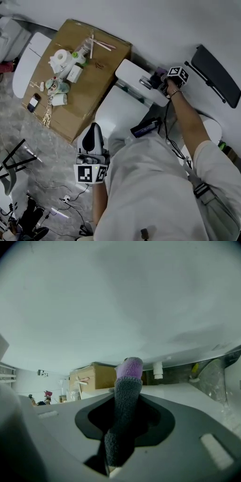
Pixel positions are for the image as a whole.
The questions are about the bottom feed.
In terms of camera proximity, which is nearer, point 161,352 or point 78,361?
point 161,352

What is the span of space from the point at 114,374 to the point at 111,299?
38.2 centimetres

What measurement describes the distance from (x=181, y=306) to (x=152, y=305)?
0.044m

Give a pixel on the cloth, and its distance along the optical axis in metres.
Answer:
(124, 419), 0.078 metres

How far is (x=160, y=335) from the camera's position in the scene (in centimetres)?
13.7

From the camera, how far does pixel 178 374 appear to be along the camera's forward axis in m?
0.610

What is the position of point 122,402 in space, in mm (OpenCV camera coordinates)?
(2, 53, 85)

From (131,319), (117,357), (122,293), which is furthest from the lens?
(117,357)

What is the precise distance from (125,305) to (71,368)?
66.2 cm

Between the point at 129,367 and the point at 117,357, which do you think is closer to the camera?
the point at 129,367

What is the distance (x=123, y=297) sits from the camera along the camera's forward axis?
0.066 m

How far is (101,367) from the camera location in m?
0.369

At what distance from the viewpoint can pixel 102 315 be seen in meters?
0.094

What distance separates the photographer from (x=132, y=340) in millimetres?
165

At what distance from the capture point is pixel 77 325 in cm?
10.9

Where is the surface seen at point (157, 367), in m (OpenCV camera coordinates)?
(0.214, 0.033, 0.381)

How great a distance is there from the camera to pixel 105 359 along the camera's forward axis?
0.319m

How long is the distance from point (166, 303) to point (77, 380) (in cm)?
61.4
